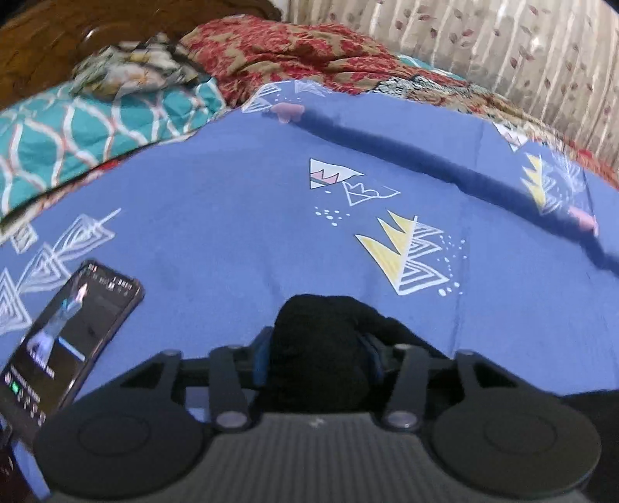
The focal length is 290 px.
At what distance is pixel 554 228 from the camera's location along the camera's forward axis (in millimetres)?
353

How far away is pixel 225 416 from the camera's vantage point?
6.0 cm

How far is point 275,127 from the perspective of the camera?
0.49 m

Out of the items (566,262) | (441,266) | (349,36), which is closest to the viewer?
(441,266)

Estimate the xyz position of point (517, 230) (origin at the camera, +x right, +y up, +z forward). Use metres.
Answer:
(0.288, 0.055, 0.343)

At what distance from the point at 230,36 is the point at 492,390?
846 mm

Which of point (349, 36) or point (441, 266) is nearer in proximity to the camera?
point (441, 266)

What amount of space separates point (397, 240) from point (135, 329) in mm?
238

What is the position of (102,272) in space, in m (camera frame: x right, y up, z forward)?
(-0.173, -0.003, 0.189)

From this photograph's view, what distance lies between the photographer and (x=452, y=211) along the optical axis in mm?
345

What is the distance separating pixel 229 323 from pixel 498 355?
204mm

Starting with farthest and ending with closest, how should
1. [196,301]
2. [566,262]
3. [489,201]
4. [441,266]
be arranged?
1. [489,201]
2. [566,262]
3. [441,266]
4. [196,301]

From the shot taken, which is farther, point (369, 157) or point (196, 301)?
point (369, 157)

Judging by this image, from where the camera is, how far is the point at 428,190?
0.38m

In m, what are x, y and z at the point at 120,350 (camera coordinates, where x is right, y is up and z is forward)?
(-0.132, -0.055, 0.158)

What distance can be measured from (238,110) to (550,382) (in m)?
0.65

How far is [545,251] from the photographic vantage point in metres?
0.32

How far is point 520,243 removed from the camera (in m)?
0.32

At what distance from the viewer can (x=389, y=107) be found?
46.9 cm

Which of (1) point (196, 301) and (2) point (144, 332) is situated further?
(1) point (196, 301)

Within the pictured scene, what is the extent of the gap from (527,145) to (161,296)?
60.8cm

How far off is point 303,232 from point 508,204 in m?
0.34

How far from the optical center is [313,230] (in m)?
0.27
